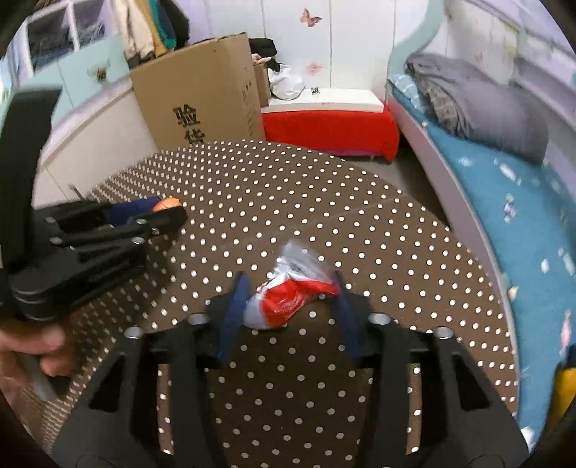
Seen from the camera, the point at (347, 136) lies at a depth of 116.4 centimetres.
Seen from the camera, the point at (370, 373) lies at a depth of 9.0 centimetres.
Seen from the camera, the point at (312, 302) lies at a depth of 12.1 centimetres.
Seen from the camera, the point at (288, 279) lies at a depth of 11.0 centimetres.
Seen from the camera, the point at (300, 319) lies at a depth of 11.5 centimetres.
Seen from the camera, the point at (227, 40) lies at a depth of 55.1 centimetres.
